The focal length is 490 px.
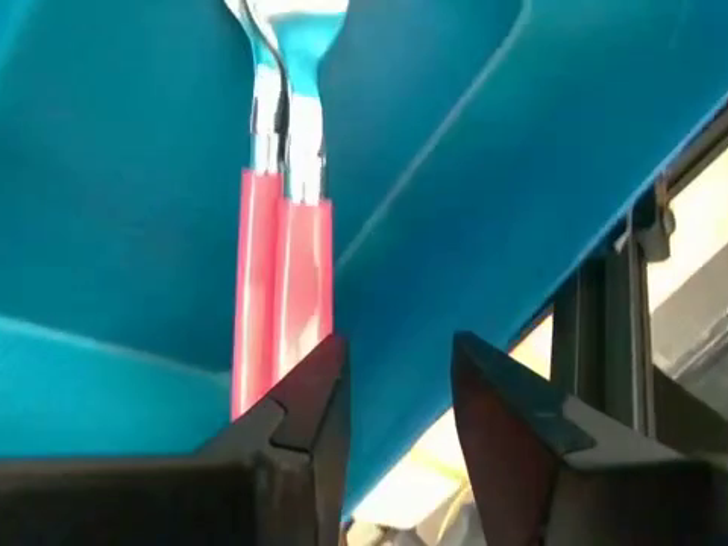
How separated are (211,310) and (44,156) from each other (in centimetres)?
6.9

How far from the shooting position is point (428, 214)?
16.0 cm

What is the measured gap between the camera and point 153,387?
169 millimetres

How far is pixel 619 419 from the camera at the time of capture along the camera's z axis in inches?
4.49

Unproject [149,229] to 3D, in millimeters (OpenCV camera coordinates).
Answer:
(-63, -13, 144)

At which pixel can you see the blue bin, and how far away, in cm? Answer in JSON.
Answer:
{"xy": [76, 213], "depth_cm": 13.3}

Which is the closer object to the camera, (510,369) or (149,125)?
(510,369)

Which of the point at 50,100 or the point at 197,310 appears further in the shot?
the point at 197,310

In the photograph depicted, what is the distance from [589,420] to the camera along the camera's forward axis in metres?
0.07

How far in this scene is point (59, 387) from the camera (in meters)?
0.15

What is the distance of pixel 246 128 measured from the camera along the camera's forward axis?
13.8 cm

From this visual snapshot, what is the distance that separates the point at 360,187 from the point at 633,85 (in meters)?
0.08

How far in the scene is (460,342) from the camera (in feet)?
0.33

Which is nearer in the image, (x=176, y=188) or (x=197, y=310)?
(x=176, y=188)

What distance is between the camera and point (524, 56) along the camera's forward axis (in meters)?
0.15

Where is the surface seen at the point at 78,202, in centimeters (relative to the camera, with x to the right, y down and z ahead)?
(-7.8, -1.9, 13.2)

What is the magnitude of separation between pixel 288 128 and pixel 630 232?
0.301 ft

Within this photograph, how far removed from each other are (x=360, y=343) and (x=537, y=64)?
0.10 metres
